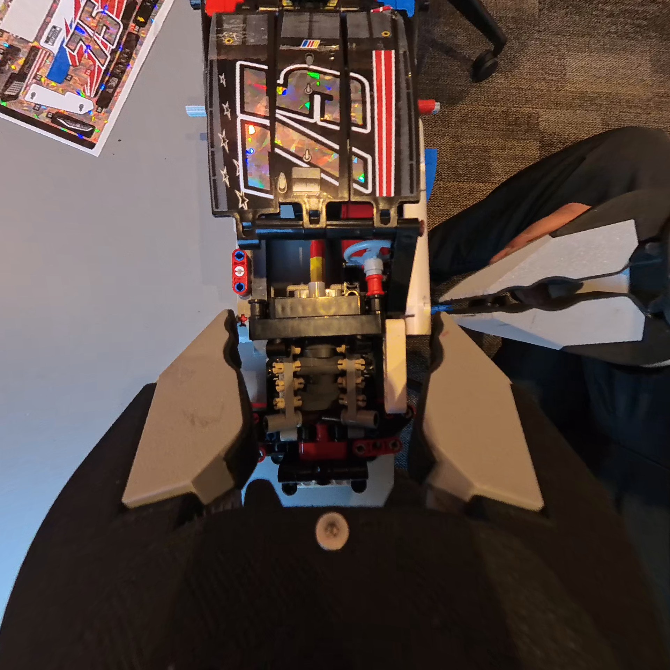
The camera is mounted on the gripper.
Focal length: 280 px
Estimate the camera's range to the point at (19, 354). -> approx. 15.6 centimetres
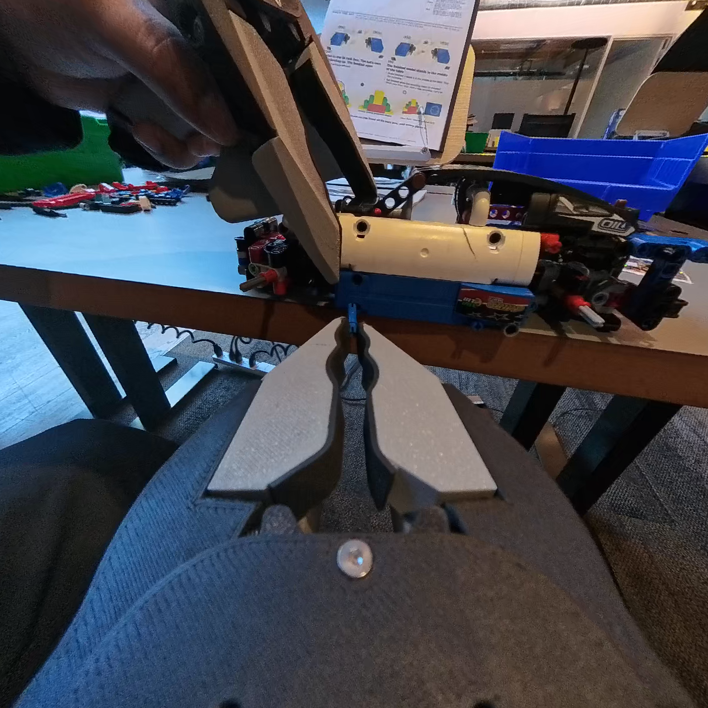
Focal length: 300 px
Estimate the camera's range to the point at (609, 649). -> approx. 4.1 centimetres
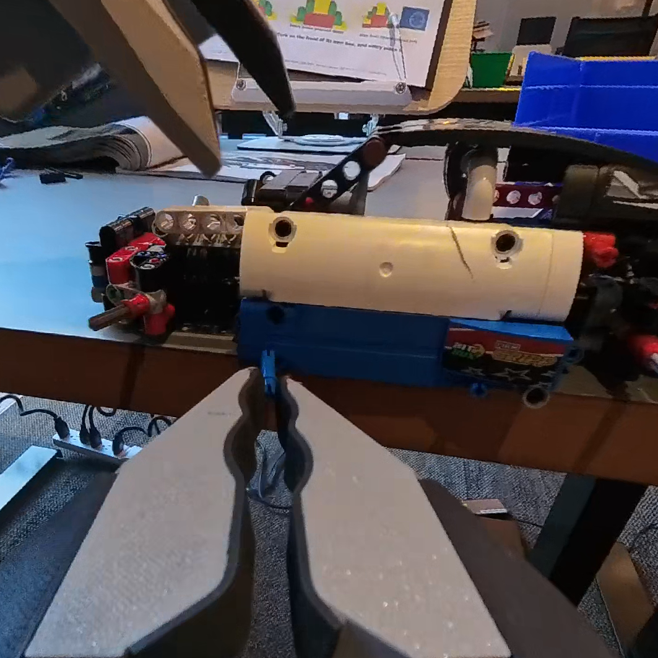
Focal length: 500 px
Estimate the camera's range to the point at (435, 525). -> approx. 8.2 centimetres
